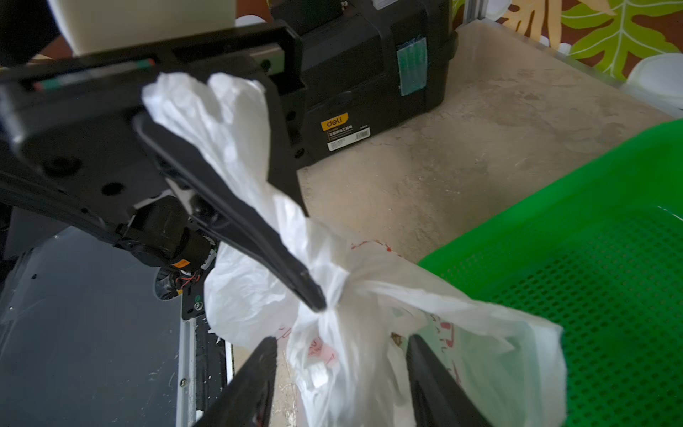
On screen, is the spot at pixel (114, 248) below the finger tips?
No.

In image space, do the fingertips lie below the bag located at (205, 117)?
Yes.

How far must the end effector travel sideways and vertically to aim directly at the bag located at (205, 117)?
3.8 centimeters left and 8.0 centimeters up, roughly.

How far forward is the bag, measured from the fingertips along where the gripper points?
I'd say 0.7 centimeters.

